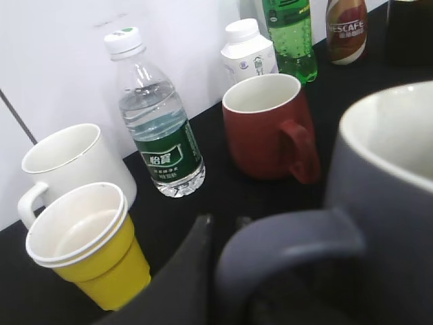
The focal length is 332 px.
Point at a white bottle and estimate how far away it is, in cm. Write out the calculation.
Position in the image: (250, 51)
Endpoints: (222, 56), (271, 43)
Span in the image = √((271 − 222)² + (56 − 43)²) = 51 px
Physical span ≈ 6.1 cm
Depth = focal length × physical span / span in the image = 332 × 6.1 / 51 = 39.7 cm
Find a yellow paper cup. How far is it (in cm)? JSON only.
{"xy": [91, 261], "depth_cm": 21.3}
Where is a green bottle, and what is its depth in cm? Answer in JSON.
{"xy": [290, 33], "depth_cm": 44.4}
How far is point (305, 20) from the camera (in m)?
0.440
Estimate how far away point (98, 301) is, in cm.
24.8
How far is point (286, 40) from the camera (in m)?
0.450
